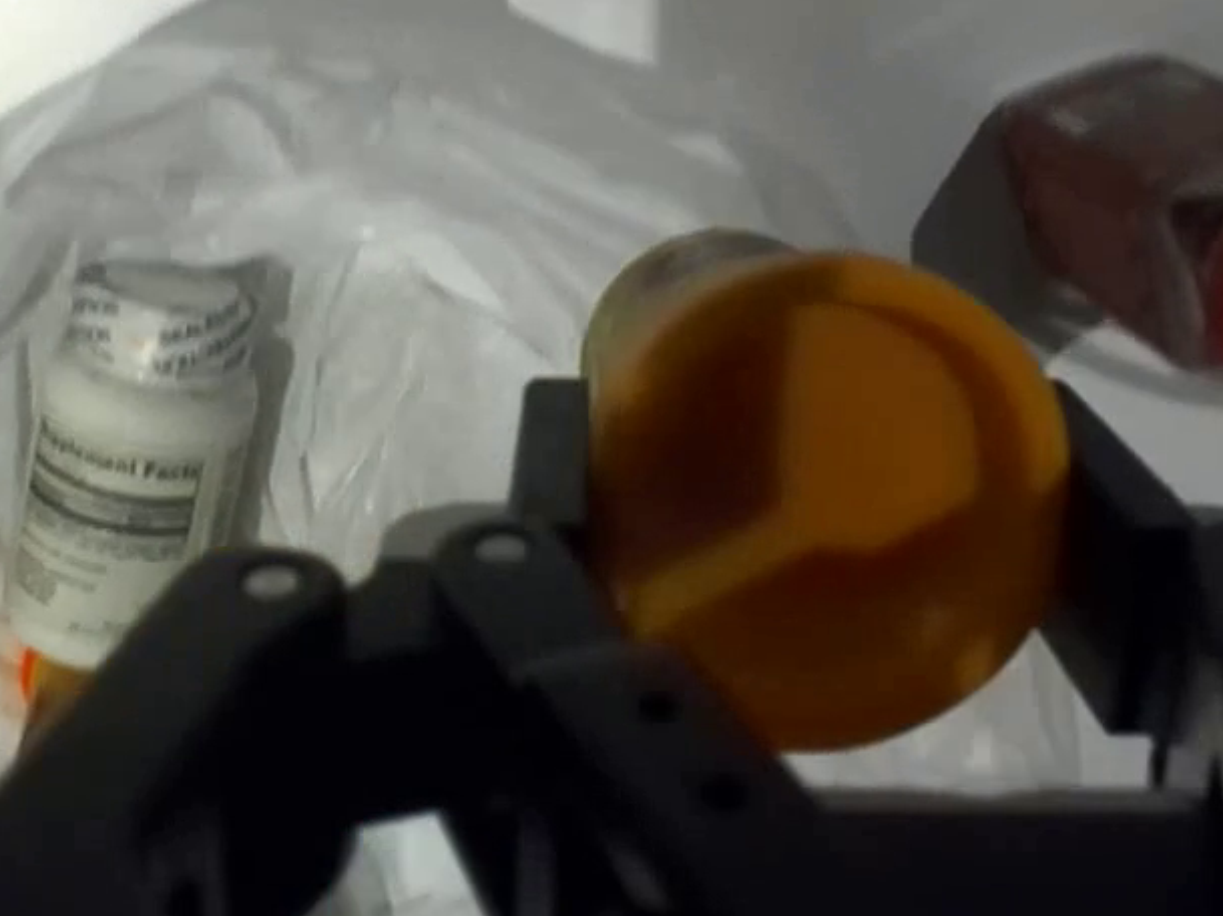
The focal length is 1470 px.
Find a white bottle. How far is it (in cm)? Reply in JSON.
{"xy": [133, 467], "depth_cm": 30.7}
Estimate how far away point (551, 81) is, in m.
0.337
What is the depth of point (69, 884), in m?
0.087
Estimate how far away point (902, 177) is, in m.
0.355
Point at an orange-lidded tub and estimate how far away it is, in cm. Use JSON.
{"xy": [846, 499], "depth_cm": 14.5}
